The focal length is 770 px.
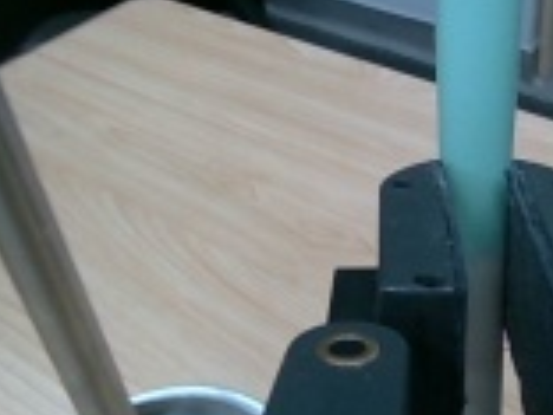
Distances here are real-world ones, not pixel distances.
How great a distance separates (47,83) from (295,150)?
24.5 cm

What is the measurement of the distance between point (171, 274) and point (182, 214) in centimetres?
5.7

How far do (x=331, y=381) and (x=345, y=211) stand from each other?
1.481 ft

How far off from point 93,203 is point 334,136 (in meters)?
0.18

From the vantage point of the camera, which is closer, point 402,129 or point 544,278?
point 544,278

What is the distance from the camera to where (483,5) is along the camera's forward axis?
0.282 ft

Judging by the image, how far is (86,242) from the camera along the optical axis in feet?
1.73

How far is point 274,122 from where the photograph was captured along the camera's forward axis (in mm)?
606

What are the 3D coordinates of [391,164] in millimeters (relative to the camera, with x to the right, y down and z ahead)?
(83, -30, 546)

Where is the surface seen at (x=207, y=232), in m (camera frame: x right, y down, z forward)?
(-0.043, 0.016, 0.519)

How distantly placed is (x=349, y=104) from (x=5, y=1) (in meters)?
1.22

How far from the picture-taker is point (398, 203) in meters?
0.09

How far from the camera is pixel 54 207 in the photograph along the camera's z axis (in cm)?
56.0

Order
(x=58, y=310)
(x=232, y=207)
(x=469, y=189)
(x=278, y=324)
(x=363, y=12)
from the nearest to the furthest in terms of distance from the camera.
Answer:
(x=469, y=189)
(x=58, y=310)
(x=278, y=324)
(x=232, y=207)
(x=363, y=12)

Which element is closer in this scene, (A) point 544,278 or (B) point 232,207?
(A) point 544,278

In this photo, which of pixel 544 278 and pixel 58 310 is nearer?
pixel 544 278

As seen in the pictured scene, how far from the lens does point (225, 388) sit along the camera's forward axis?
0.42m

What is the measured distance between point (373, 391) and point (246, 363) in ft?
1.23

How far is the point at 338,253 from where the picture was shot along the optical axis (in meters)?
0.48

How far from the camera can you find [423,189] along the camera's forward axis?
3.81 inches

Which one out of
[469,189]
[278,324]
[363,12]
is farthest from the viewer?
[363,12]

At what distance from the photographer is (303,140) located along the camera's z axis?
0.58 meters

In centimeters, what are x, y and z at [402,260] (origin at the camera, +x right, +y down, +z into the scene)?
(1.4, 0.6, 8.1)
